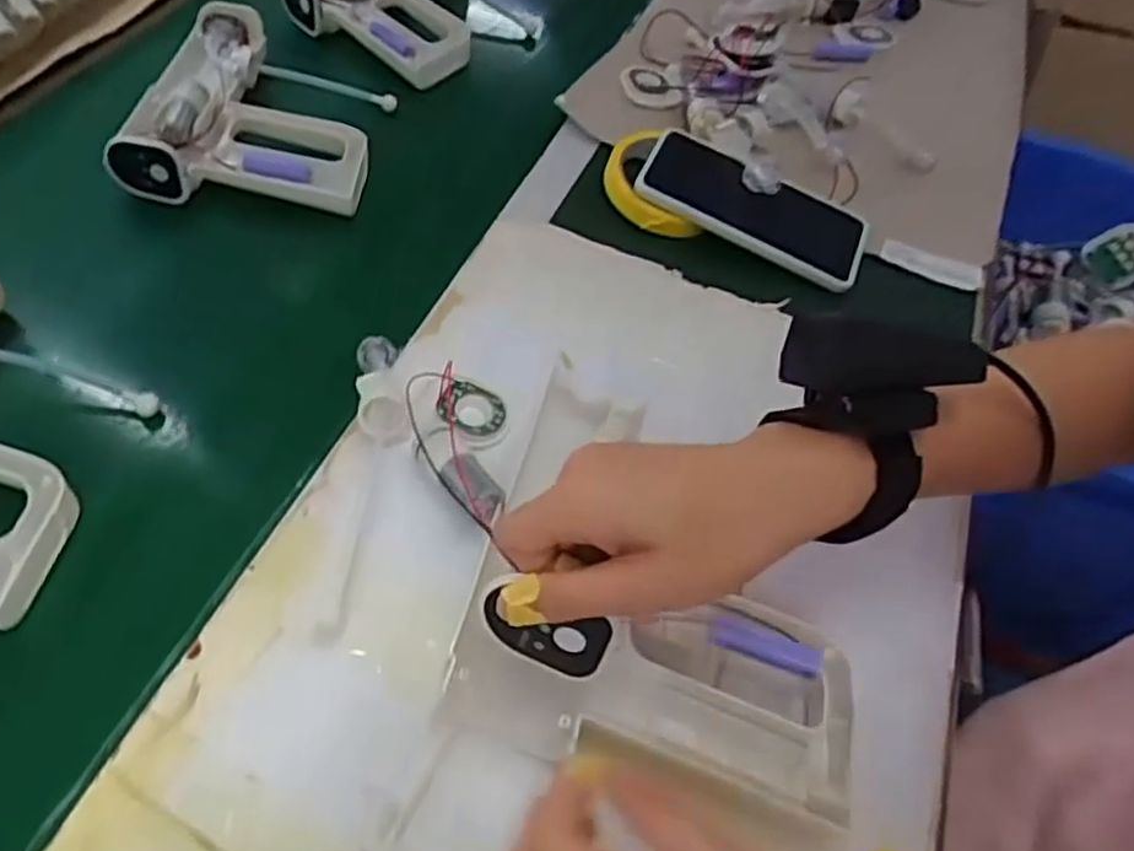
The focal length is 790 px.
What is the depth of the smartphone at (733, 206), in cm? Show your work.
Edges: (646, 158), (859, 262)
True size across the view ≈ 17.4 cm
Size in the image = √((859 − 646)² + (262 − 158)²) = 237 px
Depth = focal length × true size / size in the image = 790 × 17.4 / 237 = 58.0 cm
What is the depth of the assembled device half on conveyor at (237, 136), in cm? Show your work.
Edges: (104, 147), (368, 145)
True size across the view ≈ 21.6 cm
Size in the image = √((368 − 104)² + (147 − 145)²) = 264 px
Depth = focal length × true size / size in the image = 790 × 21.6 / 264 = 64.6 cm
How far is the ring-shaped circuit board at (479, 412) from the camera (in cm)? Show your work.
Edges: (439, 392), (504, 423)
True size across the view ≈ 4.2 cm
Size in the image = √((504 − 439)² + (423 − 392)²) = 72 px
Depth = focal length × true size / size in the image = 790 × 4.2 / 72 = 46.1 cm
